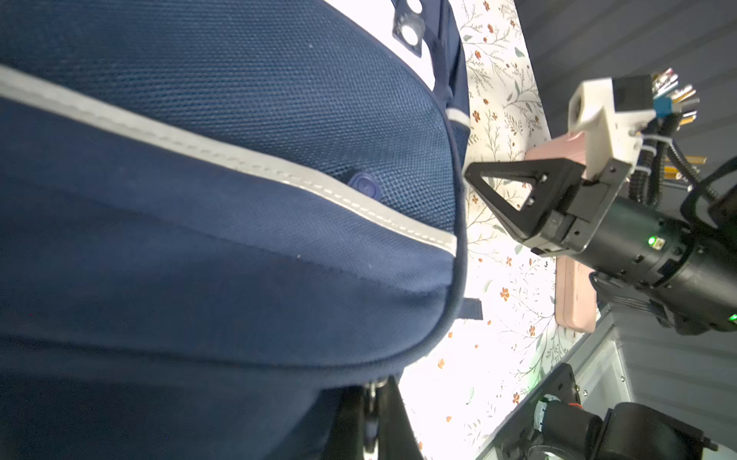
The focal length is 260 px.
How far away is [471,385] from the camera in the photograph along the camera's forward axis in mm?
315

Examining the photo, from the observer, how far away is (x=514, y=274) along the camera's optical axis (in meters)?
0.384

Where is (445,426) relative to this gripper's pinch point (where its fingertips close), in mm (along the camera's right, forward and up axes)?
(87, 194, -155)

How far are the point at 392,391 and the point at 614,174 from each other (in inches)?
8.15

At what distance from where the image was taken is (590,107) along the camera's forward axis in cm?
20.3

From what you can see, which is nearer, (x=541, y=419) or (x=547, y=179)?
(x=547, y=179)

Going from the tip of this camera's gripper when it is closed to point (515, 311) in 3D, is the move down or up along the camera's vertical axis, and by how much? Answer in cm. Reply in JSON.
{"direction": "down", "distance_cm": 6.0}

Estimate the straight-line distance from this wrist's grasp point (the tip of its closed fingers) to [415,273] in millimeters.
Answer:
40

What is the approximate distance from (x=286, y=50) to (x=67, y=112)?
0.065 m

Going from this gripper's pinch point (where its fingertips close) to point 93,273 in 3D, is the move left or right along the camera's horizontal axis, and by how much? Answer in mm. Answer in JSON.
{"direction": "left", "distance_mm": 62}

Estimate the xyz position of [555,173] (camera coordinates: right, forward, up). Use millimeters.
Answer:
(148, 205, 42)

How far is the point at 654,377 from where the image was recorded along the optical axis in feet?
1.645

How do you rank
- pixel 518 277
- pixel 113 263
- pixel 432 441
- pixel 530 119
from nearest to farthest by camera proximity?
1. pixel 113 263
2. pixel 432 441
3. pixel 518 277
4. pixel 530 119

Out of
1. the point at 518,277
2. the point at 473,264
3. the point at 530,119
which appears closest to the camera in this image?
the point at 473,264

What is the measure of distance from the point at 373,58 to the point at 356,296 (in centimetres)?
9.8

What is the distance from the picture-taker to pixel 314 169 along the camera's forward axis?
0.089m

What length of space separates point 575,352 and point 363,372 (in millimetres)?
537

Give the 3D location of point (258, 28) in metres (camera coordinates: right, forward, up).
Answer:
(-0.040, 0.093, 0.068)

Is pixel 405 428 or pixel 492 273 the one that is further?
pixel 492 273

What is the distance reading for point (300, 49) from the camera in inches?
3.88

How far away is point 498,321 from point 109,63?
0.408 m

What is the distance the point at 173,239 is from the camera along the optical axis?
6.6 centimetres

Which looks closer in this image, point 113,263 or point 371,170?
point 113,263

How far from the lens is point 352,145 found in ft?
0.332

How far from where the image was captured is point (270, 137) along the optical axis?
3.36 inches

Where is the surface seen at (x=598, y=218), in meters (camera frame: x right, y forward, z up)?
(0.156, 0.176, 0.008)

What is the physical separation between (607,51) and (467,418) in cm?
60.4
